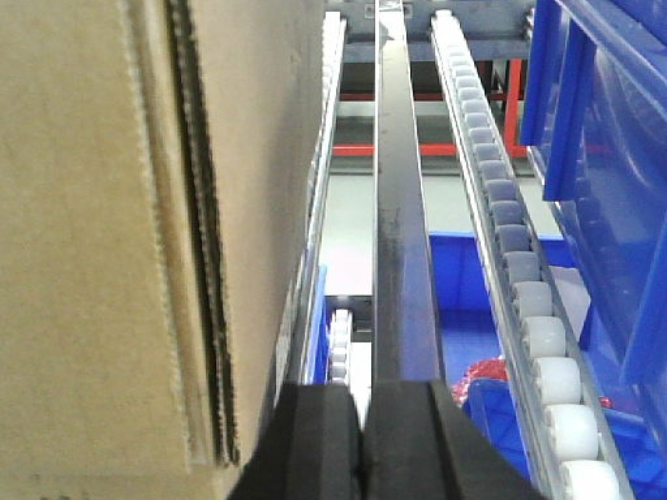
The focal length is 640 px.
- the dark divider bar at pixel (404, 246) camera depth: 0.411m.
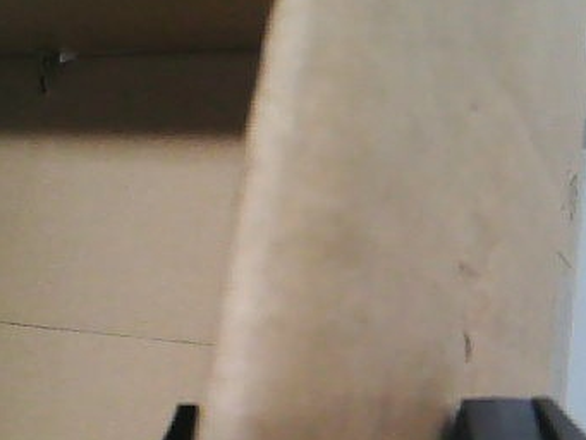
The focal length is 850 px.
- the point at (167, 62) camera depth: 0.398m.
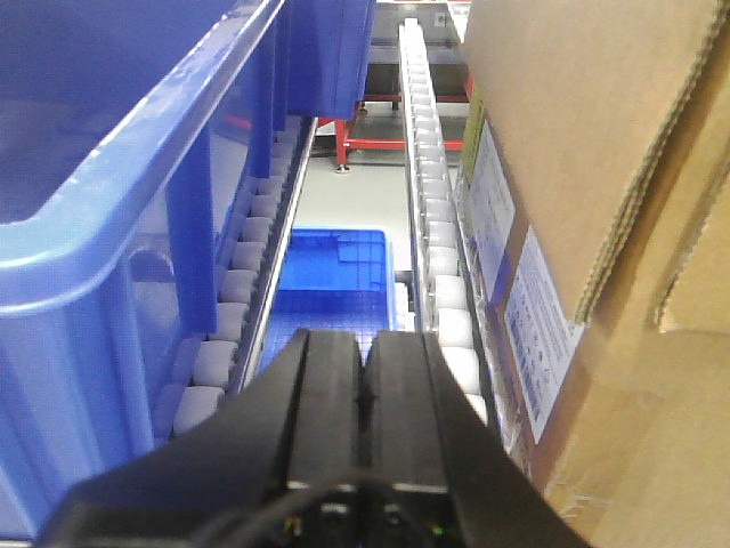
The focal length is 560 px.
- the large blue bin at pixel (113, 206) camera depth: 0.138m.
